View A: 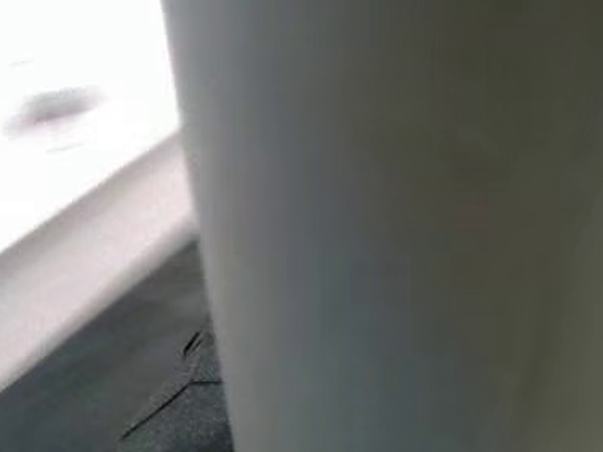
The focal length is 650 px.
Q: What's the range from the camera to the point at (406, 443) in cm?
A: approx. 5 centimeters
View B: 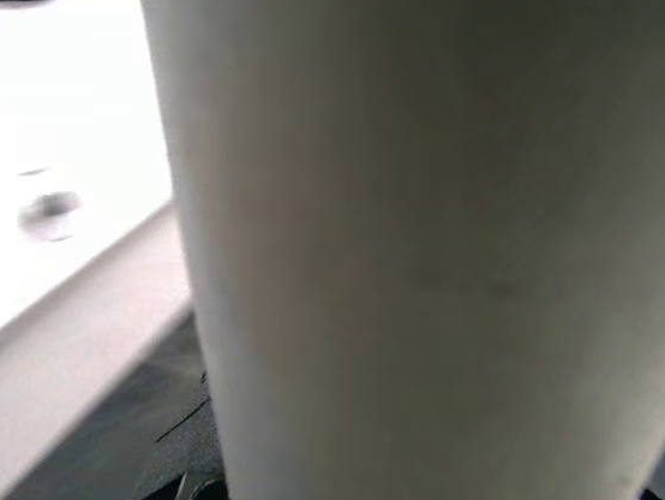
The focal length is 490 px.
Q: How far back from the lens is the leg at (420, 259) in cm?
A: approx. 5 centimeters
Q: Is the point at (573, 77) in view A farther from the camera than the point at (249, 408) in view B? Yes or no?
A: no
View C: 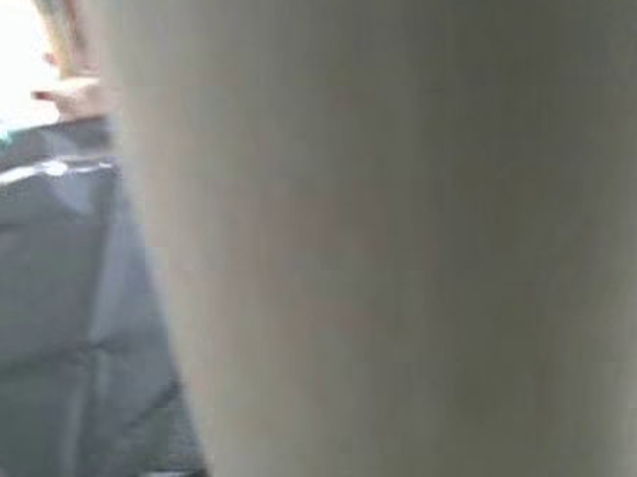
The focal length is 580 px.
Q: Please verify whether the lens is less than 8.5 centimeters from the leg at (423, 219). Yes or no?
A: yes
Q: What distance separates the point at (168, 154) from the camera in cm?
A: approx. 5 centimeters
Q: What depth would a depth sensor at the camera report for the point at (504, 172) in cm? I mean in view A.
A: approx. 4 centimeters
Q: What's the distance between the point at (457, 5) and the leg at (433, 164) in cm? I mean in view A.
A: approx. 1 centimeter
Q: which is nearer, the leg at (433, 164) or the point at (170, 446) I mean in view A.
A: the leg at (433, 164)
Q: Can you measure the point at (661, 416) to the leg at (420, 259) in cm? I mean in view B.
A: approx. 4 centimeters
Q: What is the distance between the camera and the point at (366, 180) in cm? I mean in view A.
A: approx. 4 centimeters
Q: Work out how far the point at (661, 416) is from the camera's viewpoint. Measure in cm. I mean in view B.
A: approx. 6 centimeters
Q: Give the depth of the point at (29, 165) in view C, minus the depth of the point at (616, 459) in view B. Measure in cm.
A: 55 centimeters
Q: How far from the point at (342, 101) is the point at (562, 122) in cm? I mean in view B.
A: approx. 2 centimeters
